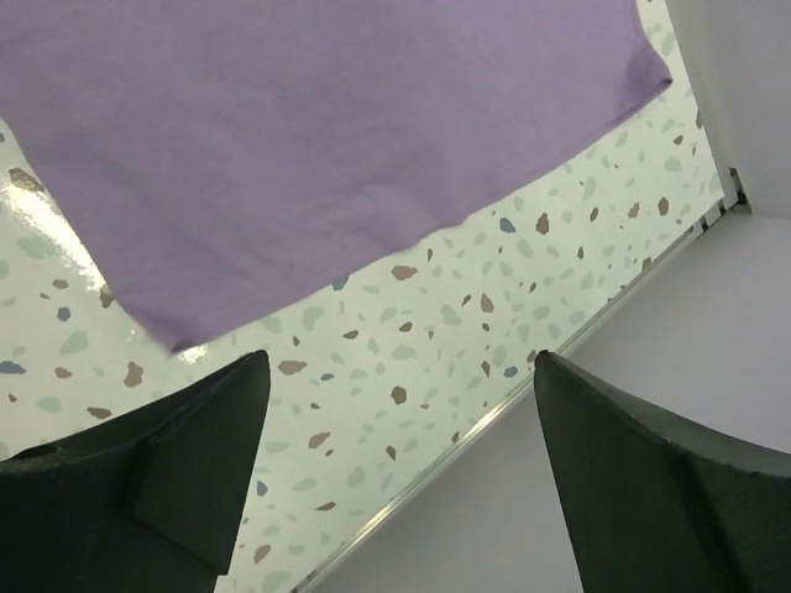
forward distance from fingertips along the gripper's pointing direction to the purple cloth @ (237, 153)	21 centimeters
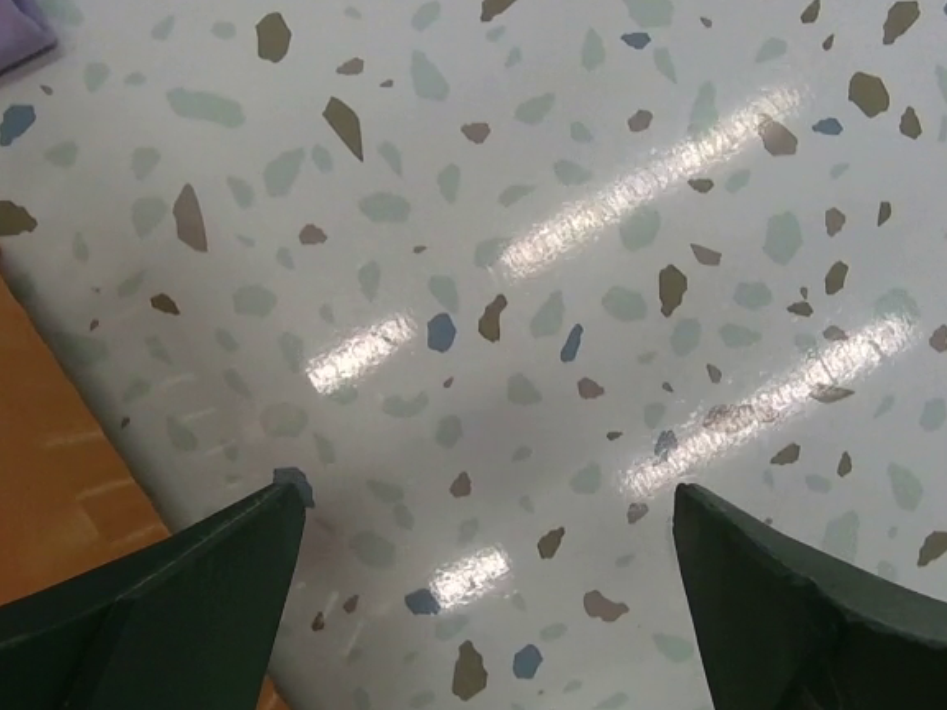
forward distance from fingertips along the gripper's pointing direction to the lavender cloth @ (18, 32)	18 centimeters
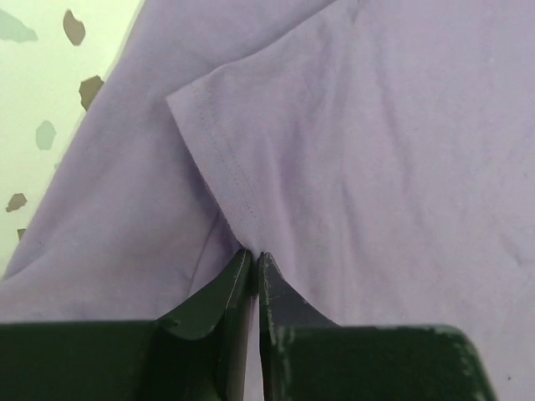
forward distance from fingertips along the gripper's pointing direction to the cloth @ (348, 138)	7 centimeters
